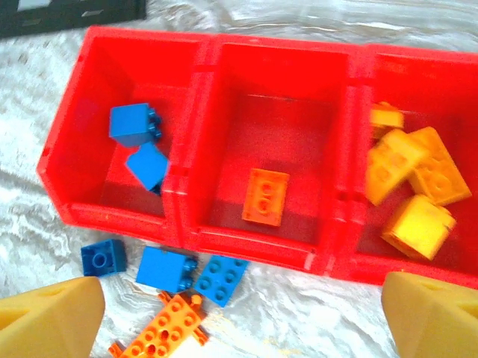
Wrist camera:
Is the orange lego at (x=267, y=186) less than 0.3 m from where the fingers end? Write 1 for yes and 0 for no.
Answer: 1
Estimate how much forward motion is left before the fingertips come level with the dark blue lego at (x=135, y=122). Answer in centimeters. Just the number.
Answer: 21.1
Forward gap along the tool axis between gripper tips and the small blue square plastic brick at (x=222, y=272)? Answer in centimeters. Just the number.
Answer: 12.4
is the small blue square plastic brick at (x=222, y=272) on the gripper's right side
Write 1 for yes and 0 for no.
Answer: 0
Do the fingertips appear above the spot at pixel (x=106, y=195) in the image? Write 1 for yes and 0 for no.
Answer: 0
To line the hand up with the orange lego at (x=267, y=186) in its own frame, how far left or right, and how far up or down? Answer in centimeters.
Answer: 2.4 right, then 4.5 down
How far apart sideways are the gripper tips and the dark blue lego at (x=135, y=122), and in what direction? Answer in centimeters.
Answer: 10.2 left
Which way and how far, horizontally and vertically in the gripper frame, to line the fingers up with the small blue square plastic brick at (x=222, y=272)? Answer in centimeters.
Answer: 1.5 left, then 10.8 down
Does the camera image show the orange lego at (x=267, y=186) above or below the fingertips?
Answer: above
